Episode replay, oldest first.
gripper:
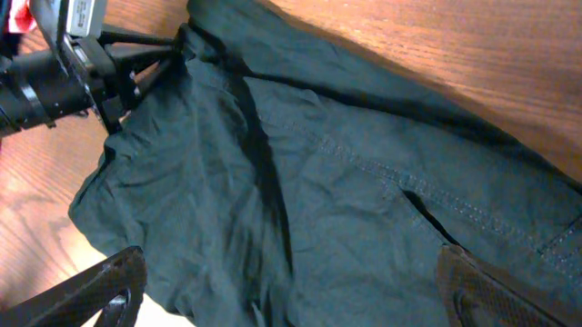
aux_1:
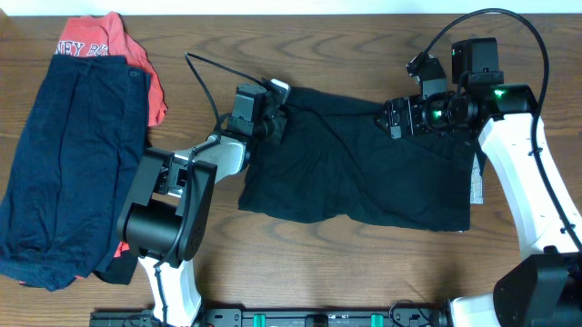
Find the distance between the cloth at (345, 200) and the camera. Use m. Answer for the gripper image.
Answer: 0.251 metres
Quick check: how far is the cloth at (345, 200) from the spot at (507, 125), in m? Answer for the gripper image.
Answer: 0.140 metres
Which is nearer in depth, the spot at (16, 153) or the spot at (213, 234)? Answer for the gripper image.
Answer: The spot at (213, 234)
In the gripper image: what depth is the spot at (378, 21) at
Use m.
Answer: 0.269 metres
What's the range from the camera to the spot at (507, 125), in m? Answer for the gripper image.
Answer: 0.232 metres
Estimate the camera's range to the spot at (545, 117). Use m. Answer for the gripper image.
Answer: 0.224 metres
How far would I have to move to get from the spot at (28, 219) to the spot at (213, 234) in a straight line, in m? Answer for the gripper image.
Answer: 0.351 metres
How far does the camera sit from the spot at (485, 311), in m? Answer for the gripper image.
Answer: 0.071 metres
